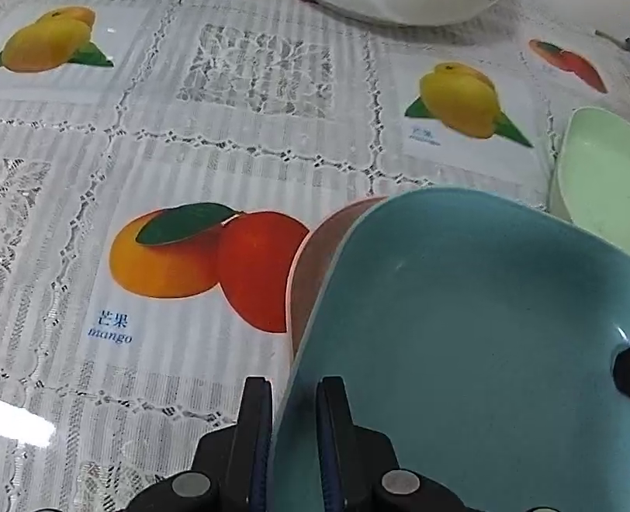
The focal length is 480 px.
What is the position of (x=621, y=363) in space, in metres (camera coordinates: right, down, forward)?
(0.114, 0.038, 0.146)

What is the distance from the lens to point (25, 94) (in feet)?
0.67

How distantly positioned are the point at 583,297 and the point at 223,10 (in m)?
0.26

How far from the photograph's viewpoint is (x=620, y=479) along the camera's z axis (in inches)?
4.90

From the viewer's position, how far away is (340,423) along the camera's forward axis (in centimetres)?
9.5

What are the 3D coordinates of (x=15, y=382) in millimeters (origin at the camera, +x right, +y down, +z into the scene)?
(-106, 45, 141)

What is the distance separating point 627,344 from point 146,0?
32.0 cm

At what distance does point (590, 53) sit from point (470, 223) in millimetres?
346

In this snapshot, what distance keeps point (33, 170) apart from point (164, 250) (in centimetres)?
7.6

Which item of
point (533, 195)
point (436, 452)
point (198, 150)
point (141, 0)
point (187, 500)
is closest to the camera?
point (187, 500)

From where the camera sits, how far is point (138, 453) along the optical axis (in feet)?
0.46

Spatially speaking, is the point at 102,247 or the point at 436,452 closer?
the point at 436,452

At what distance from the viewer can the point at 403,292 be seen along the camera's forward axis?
15.7cm

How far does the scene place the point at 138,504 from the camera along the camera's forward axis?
0.07 metres

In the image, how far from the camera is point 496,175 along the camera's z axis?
0.24 meters

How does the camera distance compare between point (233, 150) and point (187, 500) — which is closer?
point (187, 500)

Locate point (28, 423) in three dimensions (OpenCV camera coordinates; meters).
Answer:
(-0.098, 0.058, 0.135)

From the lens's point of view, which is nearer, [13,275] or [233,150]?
[13,275]

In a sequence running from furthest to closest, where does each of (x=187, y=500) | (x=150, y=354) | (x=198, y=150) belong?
(x=198, y=150)
(x=150, y=354)
(x=187, y=500)

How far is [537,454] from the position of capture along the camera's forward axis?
0.458ft

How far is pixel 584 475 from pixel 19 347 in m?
0.20

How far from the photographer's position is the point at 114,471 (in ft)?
0.45

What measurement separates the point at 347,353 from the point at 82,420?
9.2cm
